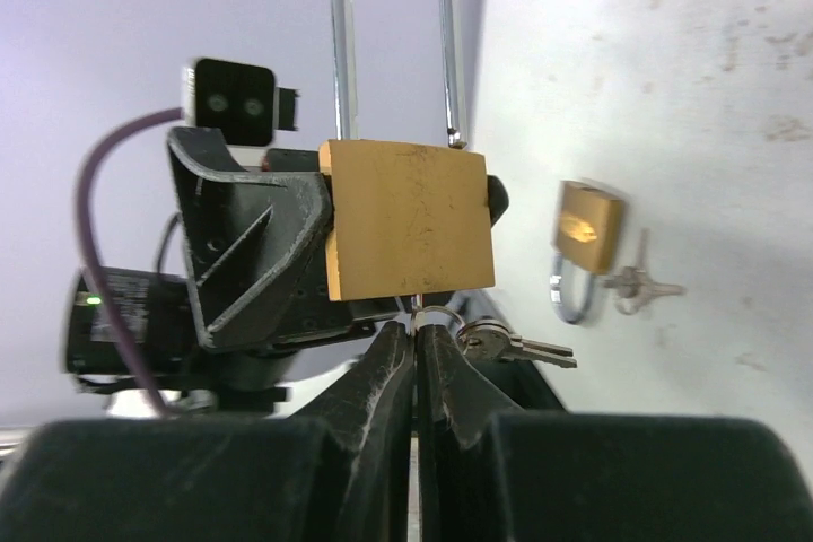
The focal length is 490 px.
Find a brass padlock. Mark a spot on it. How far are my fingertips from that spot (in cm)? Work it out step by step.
Where the fingertips would meet: at (415, 330), depth ~ 14.9 cm
Brass padlock: at (589, 209), depth ~ 32.5 cm
Ahead = object depth - fingertip depth = 32.5 - 14.9 = 17.6 cm
Right of the fingertips ~ 11.2 cm
Down from the fingertips ~ -5.9 cm
Total distance = sqrt(ahead**2 + right**2 + down**2) = sqrt(17.6**2 + 11.2**2 + (-5.9)**2) = 21.7 cm
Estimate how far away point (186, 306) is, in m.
0.251
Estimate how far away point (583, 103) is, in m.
0.361
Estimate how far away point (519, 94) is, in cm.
48.1
